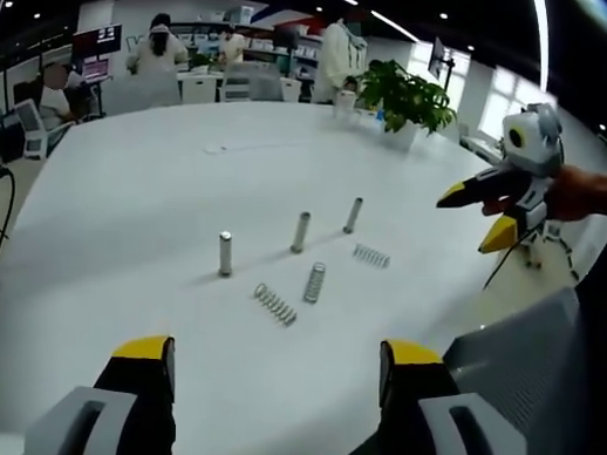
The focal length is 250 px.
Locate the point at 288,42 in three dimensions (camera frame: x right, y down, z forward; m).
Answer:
(-0.171, -3.087, 3.312)

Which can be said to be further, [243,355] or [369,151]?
[369,151]

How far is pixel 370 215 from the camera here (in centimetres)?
43.7

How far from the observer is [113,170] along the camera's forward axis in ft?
1.315

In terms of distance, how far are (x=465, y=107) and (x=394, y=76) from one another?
5056mm

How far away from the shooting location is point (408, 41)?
4.497 meters

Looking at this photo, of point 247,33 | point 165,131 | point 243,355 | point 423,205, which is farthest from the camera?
point 247,33

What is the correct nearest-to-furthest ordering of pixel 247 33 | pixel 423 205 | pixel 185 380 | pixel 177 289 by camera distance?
pixel 185 380
pixel 177 289
pixel 423 205
pixel 247 33

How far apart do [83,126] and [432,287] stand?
120.5 cm

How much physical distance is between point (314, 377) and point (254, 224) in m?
0.225

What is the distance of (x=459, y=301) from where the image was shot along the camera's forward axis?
304 mm

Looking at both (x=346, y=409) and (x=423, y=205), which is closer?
(x=346, y=409)

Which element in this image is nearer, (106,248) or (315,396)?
(315,396)

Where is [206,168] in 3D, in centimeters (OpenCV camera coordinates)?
(-19.3, -12.0, 46.2)

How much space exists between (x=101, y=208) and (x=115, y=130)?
0.497 m

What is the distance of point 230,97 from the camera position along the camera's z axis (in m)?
2.626

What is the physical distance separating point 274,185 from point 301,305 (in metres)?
0.257

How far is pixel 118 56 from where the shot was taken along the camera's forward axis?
1.882 m

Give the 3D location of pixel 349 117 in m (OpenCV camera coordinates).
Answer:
(0.223, -0.508, 1.065)

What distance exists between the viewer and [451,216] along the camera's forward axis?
1.704ft

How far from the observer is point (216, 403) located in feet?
0.513

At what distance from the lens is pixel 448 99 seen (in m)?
0.683

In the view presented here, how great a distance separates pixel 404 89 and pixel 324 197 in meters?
0.574
